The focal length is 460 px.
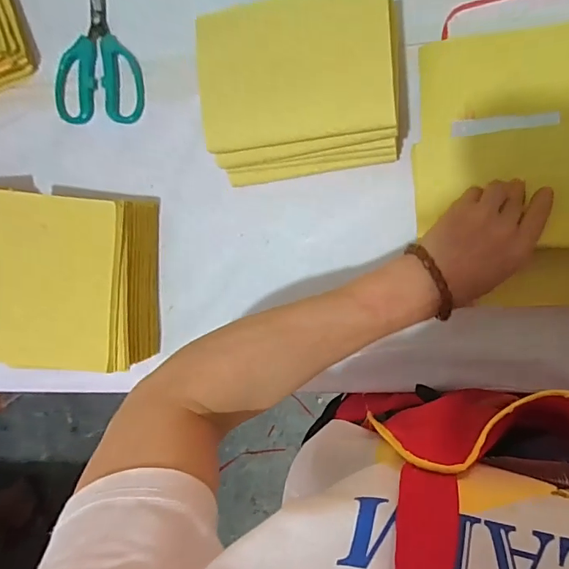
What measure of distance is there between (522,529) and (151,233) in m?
0.44

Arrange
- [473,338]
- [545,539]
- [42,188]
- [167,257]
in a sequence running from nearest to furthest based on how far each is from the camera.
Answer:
[545,539] → [473,338] → [167,257] → [42,188]

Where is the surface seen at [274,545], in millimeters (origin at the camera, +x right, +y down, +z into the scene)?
(-4, 106, 177)

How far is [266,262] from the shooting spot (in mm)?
482

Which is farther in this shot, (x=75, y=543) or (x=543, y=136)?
(x=543, y=136)

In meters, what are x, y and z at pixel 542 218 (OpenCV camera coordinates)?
(0.205, -0.052, 0.343)

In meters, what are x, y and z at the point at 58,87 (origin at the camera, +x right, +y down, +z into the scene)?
(-0.225, -0.197, 0.553)

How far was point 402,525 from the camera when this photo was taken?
6.32 inches

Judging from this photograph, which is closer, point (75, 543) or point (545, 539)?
point (545, 539)

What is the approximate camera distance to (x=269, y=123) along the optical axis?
0.41m

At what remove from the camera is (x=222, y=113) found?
42.0cm

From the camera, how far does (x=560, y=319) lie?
40.2cm

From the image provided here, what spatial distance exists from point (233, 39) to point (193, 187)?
15.3cm

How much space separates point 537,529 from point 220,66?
0.40 metres

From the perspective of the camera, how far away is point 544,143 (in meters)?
0.38

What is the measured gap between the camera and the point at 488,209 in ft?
1.08

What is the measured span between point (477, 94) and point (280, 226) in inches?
8.50

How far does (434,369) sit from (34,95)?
51.1 cm

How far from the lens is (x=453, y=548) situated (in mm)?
156

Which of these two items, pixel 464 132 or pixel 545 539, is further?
pixel 464 132

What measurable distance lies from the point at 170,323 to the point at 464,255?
0.32 metres

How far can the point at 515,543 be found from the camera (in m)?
0.15

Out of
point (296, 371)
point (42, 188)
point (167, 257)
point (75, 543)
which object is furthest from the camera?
point (42, 188)
